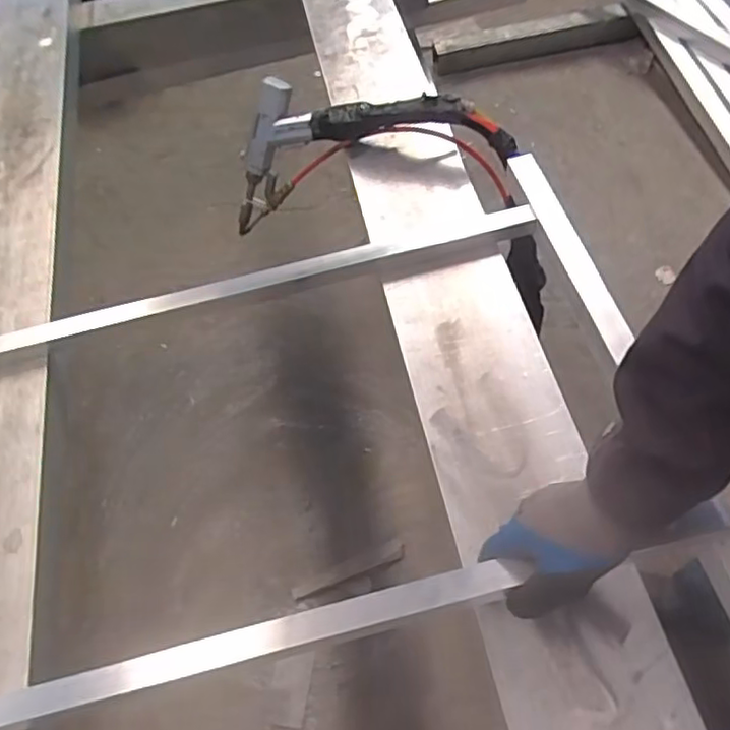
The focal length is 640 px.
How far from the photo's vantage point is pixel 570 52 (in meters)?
2.29

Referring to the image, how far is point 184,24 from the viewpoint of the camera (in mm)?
1315

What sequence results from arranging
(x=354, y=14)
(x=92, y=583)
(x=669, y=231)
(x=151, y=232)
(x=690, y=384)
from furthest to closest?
(x=151, y=232)
(x=669, y=231)
(x=92, y=583)
(x=354, y=14)
(x=690, y=384)

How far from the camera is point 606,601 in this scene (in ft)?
1.86

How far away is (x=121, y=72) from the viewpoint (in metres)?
1.32

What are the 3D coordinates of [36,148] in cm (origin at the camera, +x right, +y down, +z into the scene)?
(-52.1, -34.2, 101.2)

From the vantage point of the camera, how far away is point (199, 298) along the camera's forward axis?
0.76 meters

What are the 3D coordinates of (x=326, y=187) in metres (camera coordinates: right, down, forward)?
(-0.118, -0.547, 1.969)

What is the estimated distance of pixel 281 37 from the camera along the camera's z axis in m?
1.39

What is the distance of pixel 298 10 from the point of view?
4.461 feet

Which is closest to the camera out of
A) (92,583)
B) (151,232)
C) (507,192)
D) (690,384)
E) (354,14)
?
(690,384)

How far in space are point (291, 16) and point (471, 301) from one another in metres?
0.95

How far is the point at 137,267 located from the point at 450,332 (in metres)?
1.43

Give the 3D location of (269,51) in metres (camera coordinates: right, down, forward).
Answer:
(-0.210, -0.694, 1.413)

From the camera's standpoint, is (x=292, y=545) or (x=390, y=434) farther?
(x=390, y=434)

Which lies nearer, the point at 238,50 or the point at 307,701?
the point at 307,701

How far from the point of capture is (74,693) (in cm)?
53.3

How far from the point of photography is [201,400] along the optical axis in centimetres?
158.8

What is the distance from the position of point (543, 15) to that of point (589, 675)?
2.40 m

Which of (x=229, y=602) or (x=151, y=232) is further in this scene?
(x=151, y=232)

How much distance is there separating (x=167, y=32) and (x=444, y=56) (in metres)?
1.26

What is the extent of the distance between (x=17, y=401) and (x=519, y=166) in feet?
2.20

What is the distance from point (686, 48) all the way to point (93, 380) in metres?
2.17
